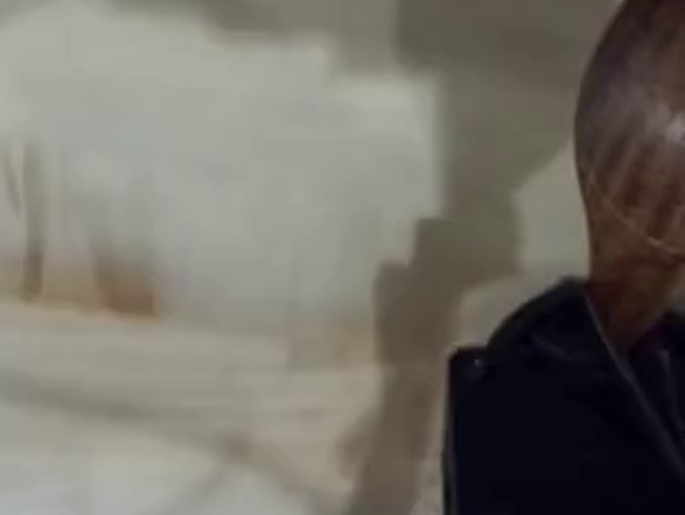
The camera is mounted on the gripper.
**Question:** Give me the depth of point (300, 408). A rough figure will do.
**Answer:** ~262 mm

**Question:** Can you tell how far point (465, 224) is from the camera? A rough figure will do.
**Answer:** ~251 mm

**Question:** Can you tell how far point (351, 250) is from the camera? A rough figure will do.
**Answer:** ~252 mm

**Question:** Estimate the true distance between point (25, 7) and point (300, 408). A rough figure will do.
**Answer:** ~143 mm

**Question:** In this picture, how far from the camera is point (456, 277)? A rough figure will do.
**Answer:** ~255 mm

**Question:** Is point (25, 7) nearer than 360 mm to the camera or not? (Y/N)
**Answer:** Y

**Question:** How far from the camera would you say point (114, 99) is? A rough figure will do.
**Answer:** ~241 mm

